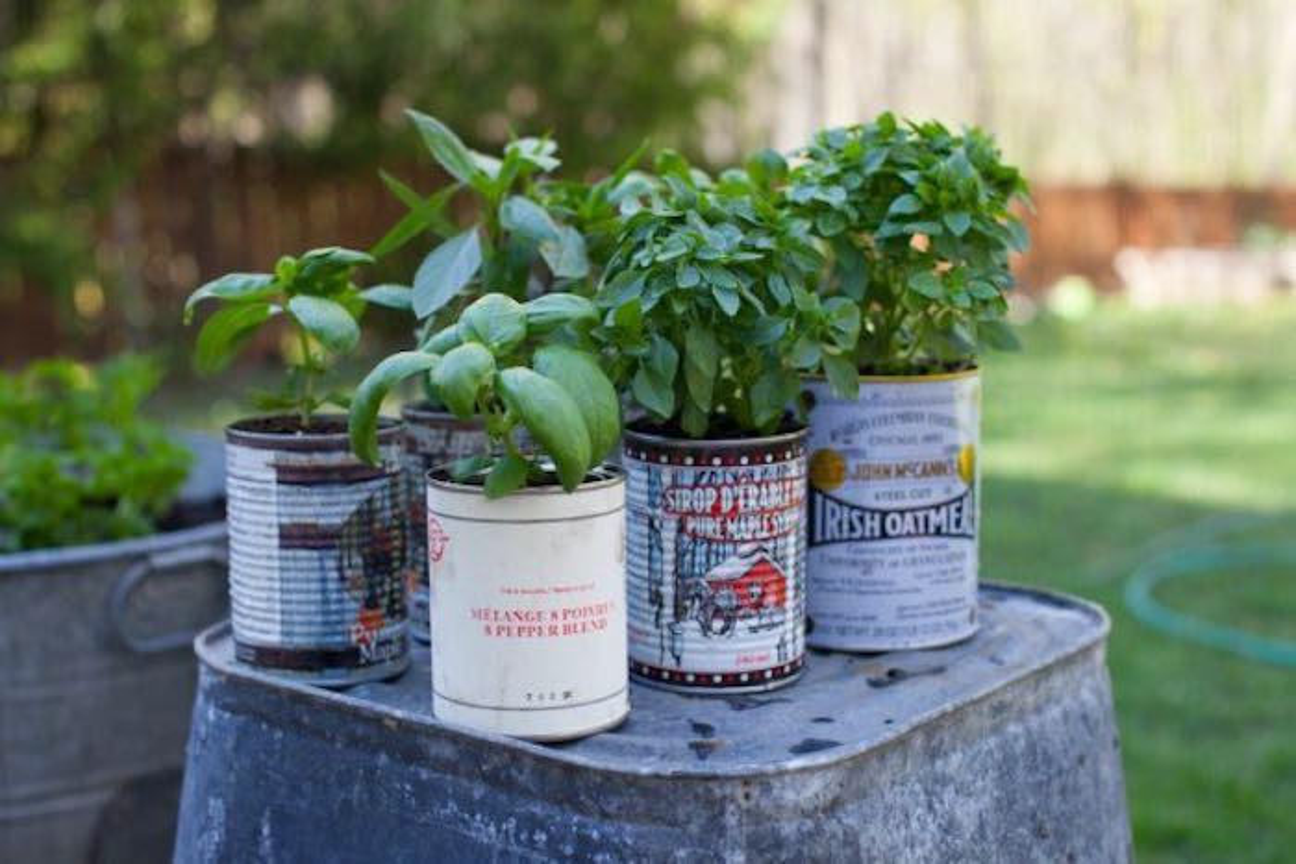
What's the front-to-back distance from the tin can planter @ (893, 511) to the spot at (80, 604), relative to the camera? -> ~12.9 in
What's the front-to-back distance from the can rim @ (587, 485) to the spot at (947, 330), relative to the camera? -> ~6.8 in
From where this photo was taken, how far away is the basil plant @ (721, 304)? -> ~41.3 in
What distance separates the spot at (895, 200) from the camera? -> ~45.5 in
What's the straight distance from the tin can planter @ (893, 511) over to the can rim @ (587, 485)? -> ~8.2 in
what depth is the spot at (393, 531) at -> ~45.3 in
